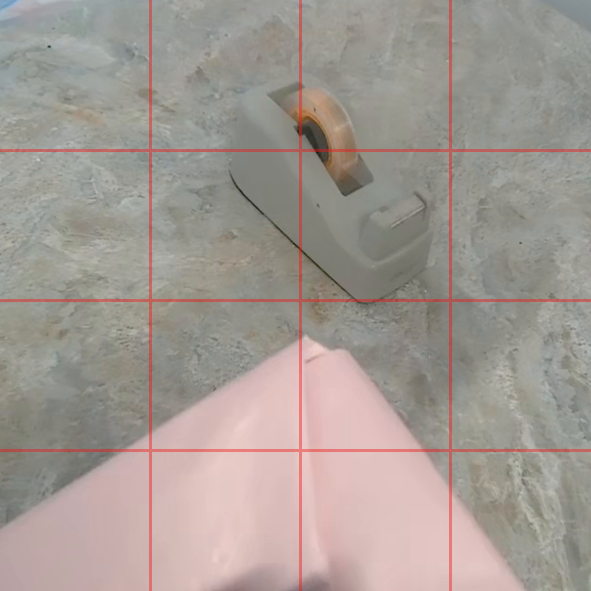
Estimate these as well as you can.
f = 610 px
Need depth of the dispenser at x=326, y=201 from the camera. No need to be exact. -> 299 mm
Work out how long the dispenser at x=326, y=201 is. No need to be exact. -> 123 mm
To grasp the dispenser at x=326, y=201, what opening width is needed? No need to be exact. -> 56 mm
